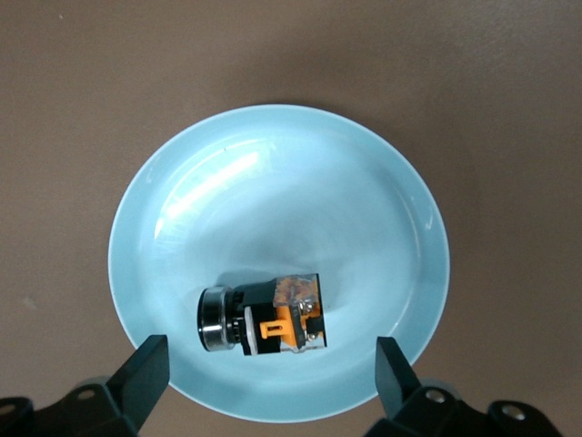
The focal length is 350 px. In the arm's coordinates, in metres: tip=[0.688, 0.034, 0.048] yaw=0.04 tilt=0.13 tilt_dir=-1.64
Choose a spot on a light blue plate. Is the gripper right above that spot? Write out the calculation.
Light blue plate: at (267, 191)
Going straight down, the gripper lands at: (273, 338)
Error right in the picture ≈ -0.002 m
Error up in the picture ≈ 0.071 m
Picture right, in the arm's axes = (cos(yaw), sin(yaw)) = (cos(0.04), sin(0.04)) = (0.999, 0.040)
Picture up, in the arm's axes = (-sin(yaw), cos(yaw)) = (-0.040, 0.999)
Move = error right × picture right + error up × picture up = -0.002 × (0.999, 0.040) + 0.071 × (-0.040, 0.999) = (-0.005, 0.071) m
New position = tip + move = (0.688, 0.034) + (-0.005, 0.071) = (0.683, 0.105) m
Length of the move = √((-0.005)² + 0.071²) = 0.071 m
Lined up (within 0.02 m)? 0.071 ≥ 0.02, so no
